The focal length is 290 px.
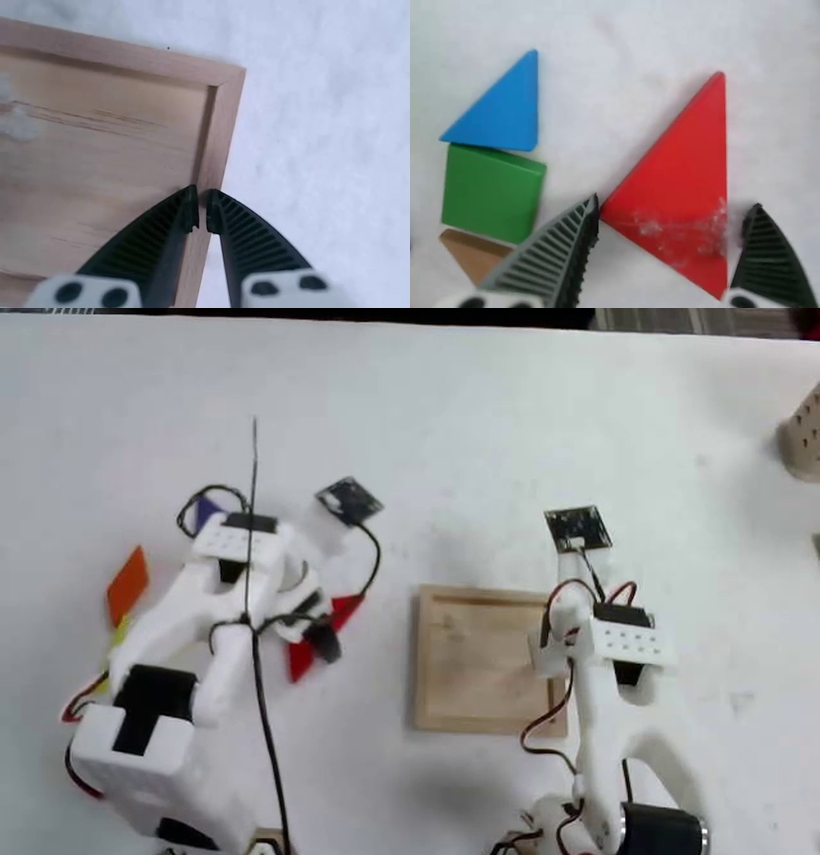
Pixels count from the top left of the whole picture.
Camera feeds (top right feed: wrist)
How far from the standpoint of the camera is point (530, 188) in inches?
4.22

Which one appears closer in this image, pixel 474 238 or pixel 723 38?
pixel 723 38

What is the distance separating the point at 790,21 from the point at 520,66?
8.9 centimetres

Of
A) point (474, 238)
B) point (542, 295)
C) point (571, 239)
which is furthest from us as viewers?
point (474, 238)

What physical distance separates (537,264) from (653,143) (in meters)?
0.058

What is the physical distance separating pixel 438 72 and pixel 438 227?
0.224 feet

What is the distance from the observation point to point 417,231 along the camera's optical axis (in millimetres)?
130

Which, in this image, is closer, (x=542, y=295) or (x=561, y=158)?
(x=542, y=295)

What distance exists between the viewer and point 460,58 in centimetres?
10.1

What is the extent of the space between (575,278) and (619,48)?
0.251ft

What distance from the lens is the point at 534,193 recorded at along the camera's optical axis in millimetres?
109

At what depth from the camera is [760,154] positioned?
11.3cm

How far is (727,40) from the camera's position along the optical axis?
97 millimetres

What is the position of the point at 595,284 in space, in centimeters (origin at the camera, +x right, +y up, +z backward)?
(-0.9, -6.2, -13.9)

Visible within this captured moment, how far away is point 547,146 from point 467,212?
39mm

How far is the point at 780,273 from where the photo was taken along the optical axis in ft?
0.275

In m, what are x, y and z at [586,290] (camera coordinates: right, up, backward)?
(-0.014, -0.065, -0.141)

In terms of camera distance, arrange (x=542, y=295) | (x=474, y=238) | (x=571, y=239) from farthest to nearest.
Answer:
(x=474, y=238)
(x=571, y=239)
(x=542, y=295)

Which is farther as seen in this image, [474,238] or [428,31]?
[474,238]

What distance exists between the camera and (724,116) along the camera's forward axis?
9.9cm

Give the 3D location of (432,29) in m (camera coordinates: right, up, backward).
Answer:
(-0.062, 0.043, -0.098)

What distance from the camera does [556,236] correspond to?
0.321ft
